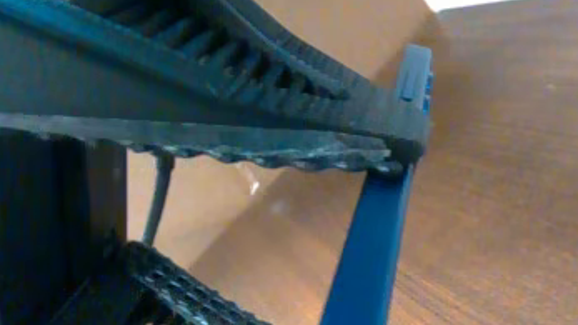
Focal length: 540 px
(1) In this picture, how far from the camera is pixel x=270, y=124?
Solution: 8.4 cm
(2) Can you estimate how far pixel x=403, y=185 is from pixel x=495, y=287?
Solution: 33.7 cm
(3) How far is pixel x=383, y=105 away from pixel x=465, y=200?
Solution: 41.7 cm
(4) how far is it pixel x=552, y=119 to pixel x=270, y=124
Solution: 47.1 cm
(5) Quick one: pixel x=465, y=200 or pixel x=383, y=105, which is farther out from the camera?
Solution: pixel x=465, y=200
